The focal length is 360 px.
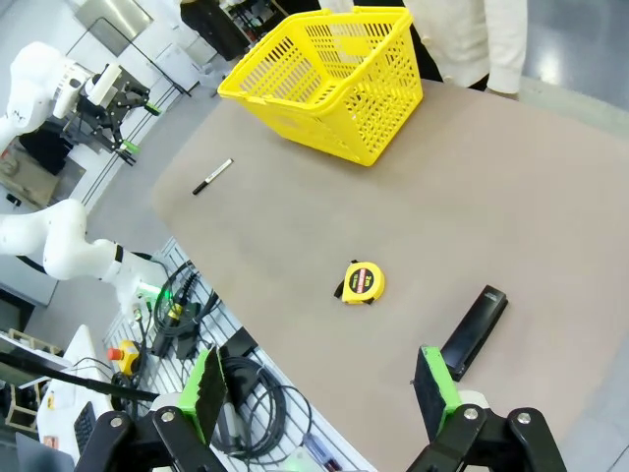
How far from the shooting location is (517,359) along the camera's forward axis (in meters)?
0.364

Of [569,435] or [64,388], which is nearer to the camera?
[569,435]

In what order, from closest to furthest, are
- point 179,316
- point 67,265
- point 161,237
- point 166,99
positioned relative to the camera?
point 67,265, point 179,316, point 161,237, point 166,99

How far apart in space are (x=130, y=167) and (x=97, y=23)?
1.869 meters

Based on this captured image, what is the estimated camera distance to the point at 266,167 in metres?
0.779

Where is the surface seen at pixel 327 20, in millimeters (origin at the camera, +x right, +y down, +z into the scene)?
(27, -445, 614)

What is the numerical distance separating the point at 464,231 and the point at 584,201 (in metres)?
0.186

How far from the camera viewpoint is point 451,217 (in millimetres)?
496

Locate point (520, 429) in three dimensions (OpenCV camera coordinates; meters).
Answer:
(0.059, 0.053, 0.081)

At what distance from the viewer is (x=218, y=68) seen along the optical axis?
3457 millimetres

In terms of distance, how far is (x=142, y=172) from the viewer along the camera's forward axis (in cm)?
356.3

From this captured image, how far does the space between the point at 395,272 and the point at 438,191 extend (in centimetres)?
14.6

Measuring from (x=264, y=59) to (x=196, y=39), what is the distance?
389.7 cm

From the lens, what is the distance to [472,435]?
0.080 meters

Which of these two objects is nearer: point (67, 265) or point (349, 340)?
point (349, 340)

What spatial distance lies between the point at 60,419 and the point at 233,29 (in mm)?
2596

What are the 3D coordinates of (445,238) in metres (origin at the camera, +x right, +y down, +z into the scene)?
(0.188, -0.008, 0.487)

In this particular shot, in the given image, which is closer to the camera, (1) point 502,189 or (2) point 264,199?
(1) point 502,189

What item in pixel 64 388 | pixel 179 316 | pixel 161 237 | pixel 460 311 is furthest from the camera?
pixel 161 237

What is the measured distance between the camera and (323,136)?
58.0 centimetres

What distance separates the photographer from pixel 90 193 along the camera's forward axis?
12.879 feet

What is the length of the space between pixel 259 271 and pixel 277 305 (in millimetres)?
85

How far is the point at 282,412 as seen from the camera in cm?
64.3
